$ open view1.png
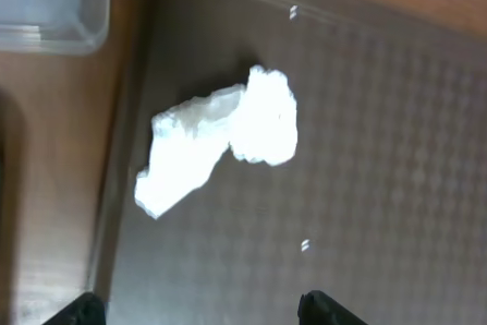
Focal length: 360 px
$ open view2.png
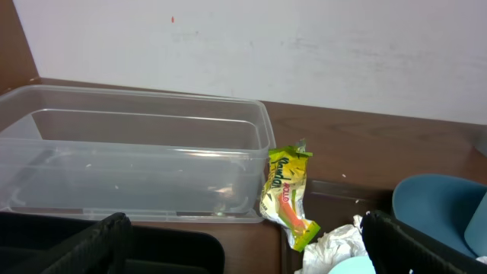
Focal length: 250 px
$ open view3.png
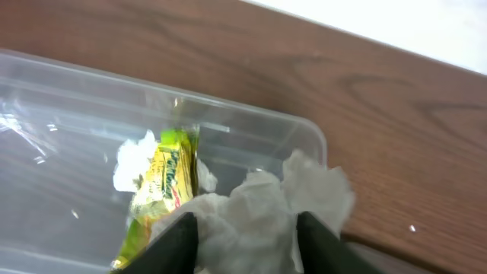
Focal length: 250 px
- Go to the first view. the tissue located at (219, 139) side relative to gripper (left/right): right
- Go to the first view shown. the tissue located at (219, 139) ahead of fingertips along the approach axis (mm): 126
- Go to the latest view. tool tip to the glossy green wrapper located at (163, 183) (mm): 114
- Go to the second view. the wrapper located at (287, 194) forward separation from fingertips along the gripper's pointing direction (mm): 141
